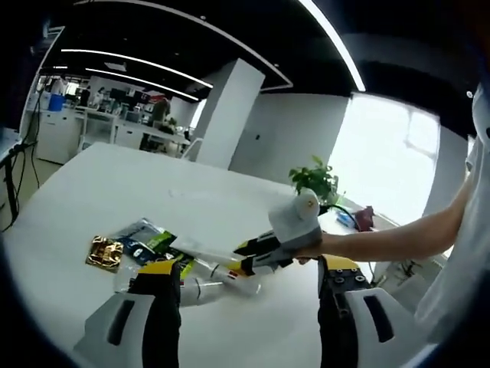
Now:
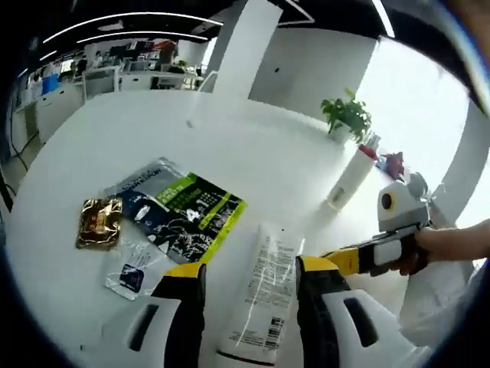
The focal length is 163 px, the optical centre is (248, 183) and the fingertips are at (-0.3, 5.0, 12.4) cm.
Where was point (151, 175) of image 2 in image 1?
[140, 230]
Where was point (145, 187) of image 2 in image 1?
[137, 237]
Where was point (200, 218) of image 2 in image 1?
[174, 258]
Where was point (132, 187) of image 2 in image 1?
[128, 236]
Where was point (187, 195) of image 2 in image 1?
[165, 244]
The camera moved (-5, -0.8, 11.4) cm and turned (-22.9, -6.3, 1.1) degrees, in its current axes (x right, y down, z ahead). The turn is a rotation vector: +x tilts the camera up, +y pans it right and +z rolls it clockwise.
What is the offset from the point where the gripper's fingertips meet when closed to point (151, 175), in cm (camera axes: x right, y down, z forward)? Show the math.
Match in image 1: (140, 230)
Lens distortion: too large to triangulate
Depth by eye ≈ 20.1 cm
Right of the camera ≈ -13.7 cm
Down from the camera ≈ -1.1 cm
From the fingertips = (right, down, depth) - fingertips = (-13.7, -1.1, 20.1) - (-0.3, 5.0, 12.4) = (-13.4, -6.1, 7.7) cm
Would closing now pinch that exact spot? no
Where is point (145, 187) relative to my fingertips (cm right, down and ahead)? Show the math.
Match in image 1: (137, 237)
Lens distortion: too large to triangulate
Depth by eye ≈ 18.1 cm
Right of the camera ≈ -13.4 cm
Down from the camera ≈ 0.5 cm
From the fingertips = (right, down, depth) - fingertips = (-13.4, 0.5, 18.1) - (-0.3, 5.0, 12.4) = (-13.1, -4.5, 5.7) cm
Would closing now pinch that exact spot? no
